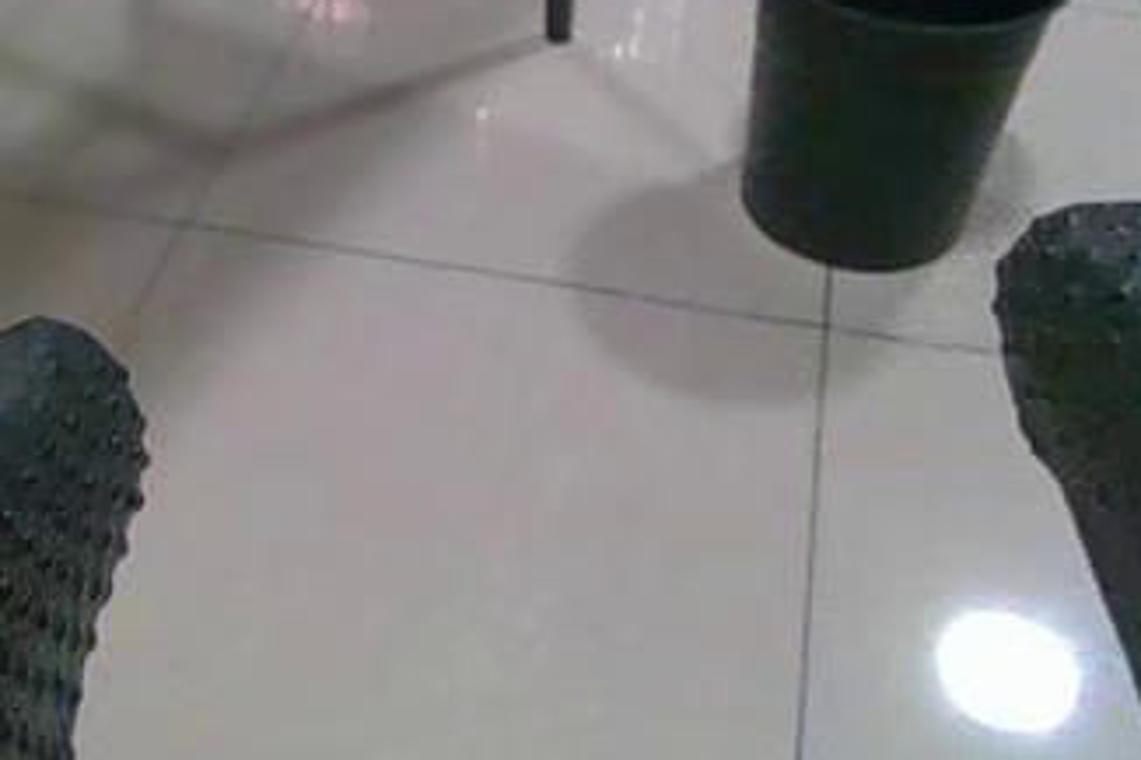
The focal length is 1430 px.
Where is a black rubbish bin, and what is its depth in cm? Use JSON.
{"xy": [841, 145], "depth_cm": 107.6}
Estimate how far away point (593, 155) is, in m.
1.28
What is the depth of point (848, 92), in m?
1.04
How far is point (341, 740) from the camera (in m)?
0.87
